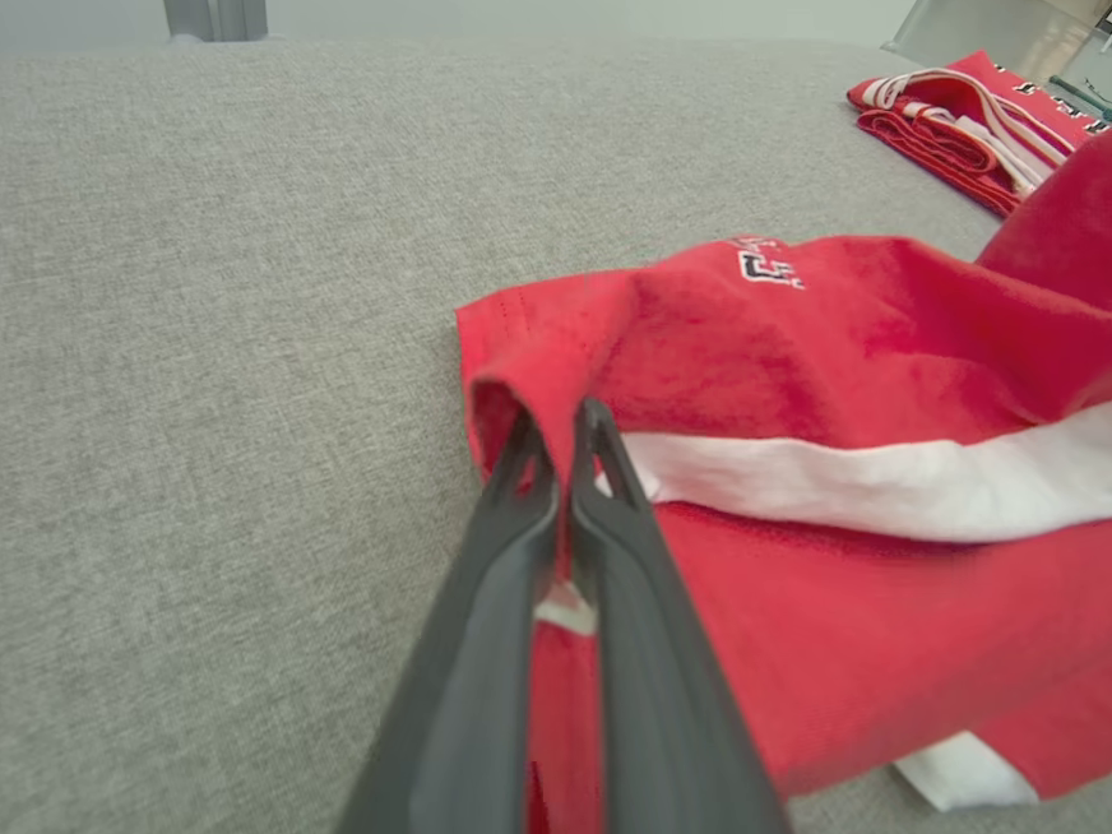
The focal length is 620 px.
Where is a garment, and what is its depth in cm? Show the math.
Position in the image: (982, 459)
Edge pixels: (915, 242), (1081, 783)
Size in pixels = sqrt((1081 - 915)**2 + (783 - 242)**2) = 566 px
Physical size ~ 13.3 cm
Depth = focal length * physical size / size in pixels = 620 * 13.3 / 566 = 14.6 cm
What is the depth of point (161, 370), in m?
0.141
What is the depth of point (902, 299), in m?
0.168
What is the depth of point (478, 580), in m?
0.068
